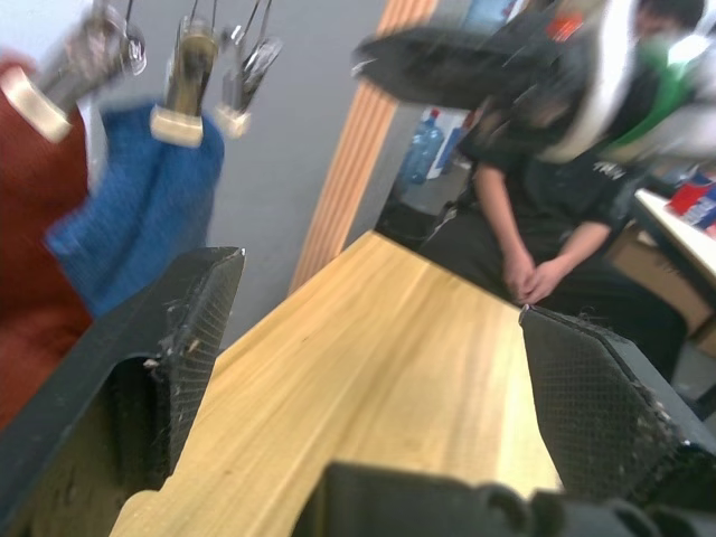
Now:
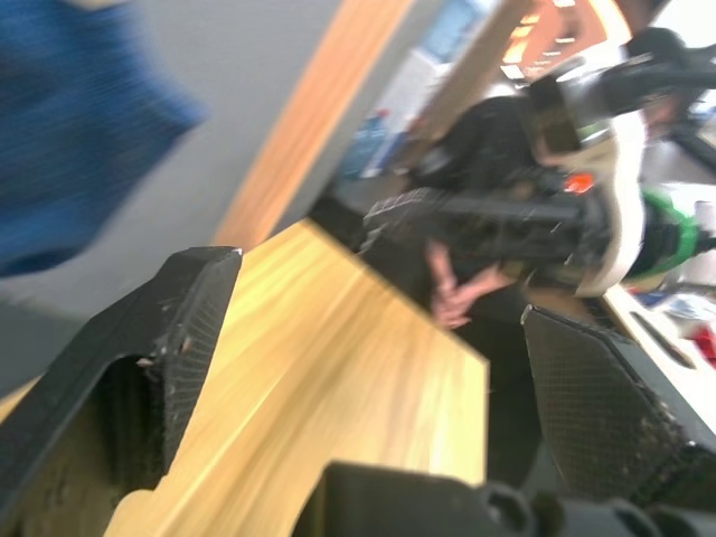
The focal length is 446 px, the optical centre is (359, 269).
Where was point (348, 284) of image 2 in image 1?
[417, 277]
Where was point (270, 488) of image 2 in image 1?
[373, 435]
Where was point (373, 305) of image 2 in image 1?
[441, 292]
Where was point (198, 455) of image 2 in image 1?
[317, 416]
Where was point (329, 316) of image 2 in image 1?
[403, 305]
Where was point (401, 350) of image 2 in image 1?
[469, 325]
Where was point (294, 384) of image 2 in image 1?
[382, 361]
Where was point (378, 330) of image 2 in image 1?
[447, 311]
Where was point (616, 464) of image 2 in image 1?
on the gripper
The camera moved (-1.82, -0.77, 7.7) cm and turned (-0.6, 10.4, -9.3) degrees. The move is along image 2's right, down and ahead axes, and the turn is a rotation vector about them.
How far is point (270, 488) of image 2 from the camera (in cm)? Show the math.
In image 1: (373, 435)
Lens distortion: small
With the camera's turn undone = (373, 435) rotated by (0.6, -10.4, 9.3) degrees = (265, 426)
Disparity in y = 426 - 488 = -62 px
Pixels from centre = 426 - 269 = 157 px
Depth = (focal length · move down - pixels from centre · move ahead) / disparity = (446 · (-0.77) - 157 · 7.7) / (-62) = (-343.42 - 1208.9) / (-62) = -1552.32 / (-62) = 25.0 cm
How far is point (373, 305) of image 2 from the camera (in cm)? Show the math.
In image 1: (441, 292)
Lens distortion: small
With the camera's turn undone = (441, 292) rotated by (0.6, -10.4, 9.3) degrees = (355, 293)
Disparity in x = 355 - 373 = -18 px
Pixels from centre = 355 - 359 = -4 px
Depth = (focal length · move right - pixels from centre · move ahead) / disparity = (446 · (-1.82) - (-4) · 7.7) / (-18) = (-811.72 - (-30.8)) / (-18) = -780.92 / (-18) = 43.4 cm
